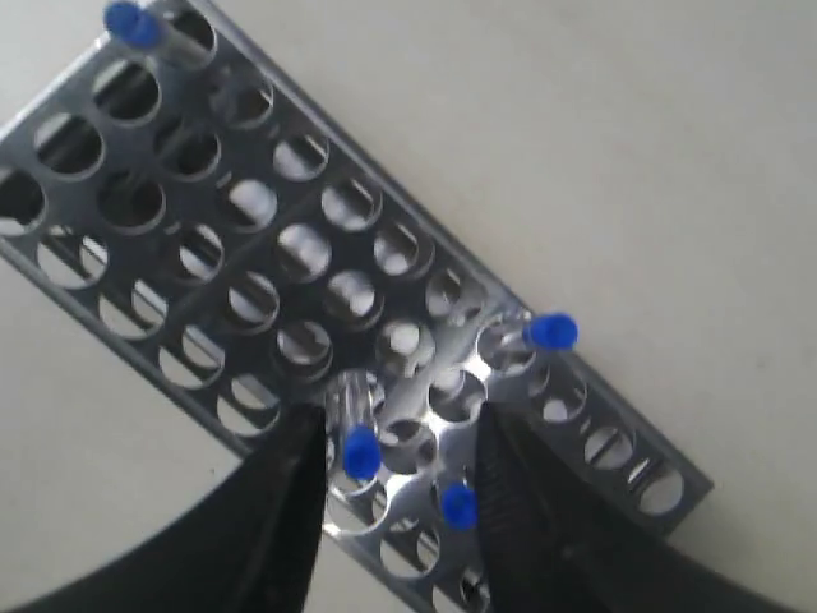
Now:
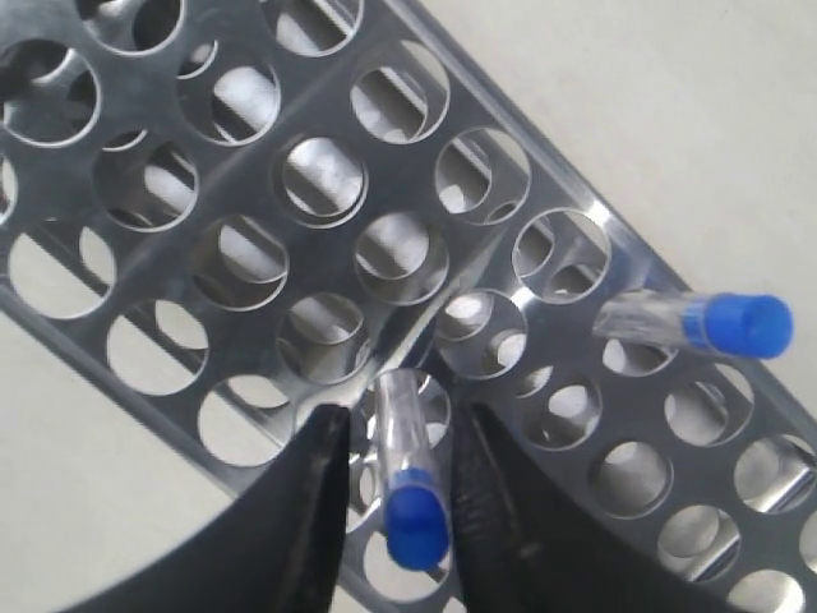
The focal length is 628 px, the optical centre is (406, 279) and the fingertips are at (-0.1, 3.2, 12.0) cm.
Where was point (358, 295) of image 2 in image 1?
[325, 324]
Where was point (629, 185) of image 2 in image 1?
[524, 257]
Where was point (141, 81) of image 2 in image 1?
[190, 193]
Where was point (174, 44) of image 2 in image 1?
[212, 171]
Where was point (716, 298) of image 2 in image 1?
[537, 316]
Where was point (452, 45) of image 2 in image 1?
[386, 175]
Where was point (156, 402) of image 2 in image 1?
[190, 393]
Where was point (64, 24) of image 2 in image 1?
[143, 160]
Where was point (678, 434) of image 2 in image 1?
[544, 416]
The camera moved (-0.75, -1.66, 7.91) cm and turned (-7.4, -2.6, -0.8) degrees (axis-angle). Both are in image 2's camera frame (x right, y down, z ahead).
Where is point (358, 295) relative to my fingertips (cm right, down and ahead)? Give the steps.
Same point in image 1: (325, 324)
Lens distortion: small
Without the rotation = (325, 324) rotated by (7.4, 2.6, 0.8) degrees = (354, 242)
Parallax in y = 242 − 295 = -53 px
Pixels from centre = 242 − 279 = -37 px
Depth = (focal length × move down − pixels from centre × move ahead) / parallax = (628 × (-1.66) − (-37) × 7.91) / (-53) = (-1042.48 − (-292.67)) / (-53) = -749.81 / (-53) = 14.1 cm
Right of the camera = (x − centre x) × depth / focal length = (358 − 406) × 14.1 / 628 = -1.1 cm
Down from the camera = (y − centre y) × depth / focal length = (295 − 279) × 14.1 / 628 = 0.4 cm
Offset = (right, down, depth) − fingertips = (-1.1, 0.4, 14.1) − (-0.1, 3.2, 12.0) = (-1.0, -2.8, 2.1) cm
If I closed now, would that point be between the fingertips? no
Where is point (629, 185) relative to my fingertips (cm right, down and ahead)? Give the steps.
Same point in image 1: (524, 257)
Lens distortion: small
Without the rotation = (524, 257) rotated by (7.4, 2.6, 0.8) degrees = (556, 176)
Parallax in x = 556 − 629 = -73 px
Pixels from centre = 556 − 406 = 150 px
Depth = (focal length × move right − pixels from centre × move ahead) / parallax = (628 × (-0.75) − 150 × 7.91) / (-73) = (-471 − 1186.5) / (-73) = -1657.5 / (-73) = 22.7 cm
Right of the camera = (x − centre x) × depth / focal length = (629 − 406) × 22.7 / 628 = 8.1 cm
Down from the camera = (y − centre y) × depth / focal length = (185 − 279) × 22.7 / 628 = -3.4 cm
Offset = (right, down, depth) − fingertips = (8.1, -3.4, 22.7) − (-0.1, 3.2, 12.0) = (8.2, -6.6, 10.7) cm
If I closed now, would that point be between the fingertips? no
